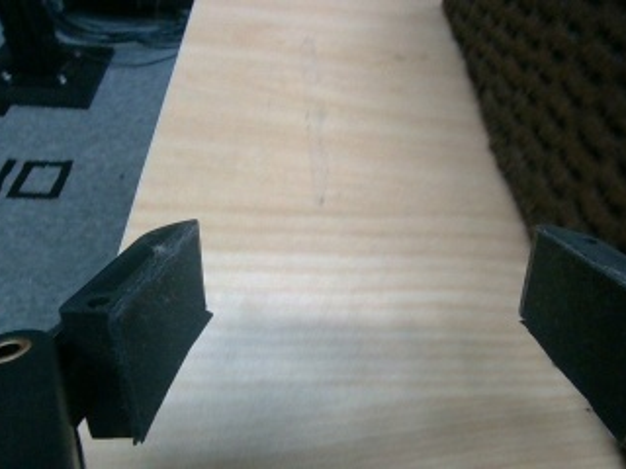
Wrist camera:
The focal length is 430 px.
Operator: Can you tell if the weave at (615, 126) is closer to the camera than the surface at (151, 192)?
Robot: Yes
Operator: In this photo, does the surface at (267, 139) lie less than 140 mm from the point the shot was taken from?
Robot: No
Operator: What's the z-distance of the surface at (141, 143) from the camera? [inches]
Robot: 43.8 in
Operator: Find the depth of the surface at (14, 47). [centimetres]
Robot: 114.8 cm
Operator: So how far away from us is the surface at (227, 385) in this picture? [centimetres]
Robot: 14.0 cm
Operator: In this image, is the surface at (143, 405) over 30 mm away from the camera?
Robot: Yes
